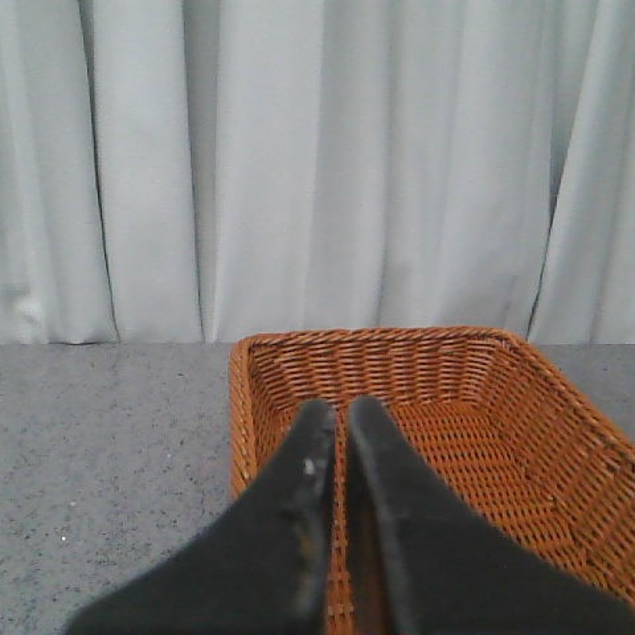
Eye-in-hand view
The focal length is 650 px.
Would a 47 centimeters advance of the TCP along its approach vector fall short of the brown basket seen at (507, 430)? No.
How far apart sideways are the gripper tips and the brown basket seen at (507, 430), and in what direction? The off-center distance of the brown basket seen at (507, 430) from the gripper centerline is 13.2 centimeters right.
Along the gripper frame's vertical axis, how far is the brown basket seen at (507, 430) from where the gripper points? The TCP, moving up or down in the gripper's frame to center on the brown basket seen at (507, 430), needs to go 20.1 centimeters down.
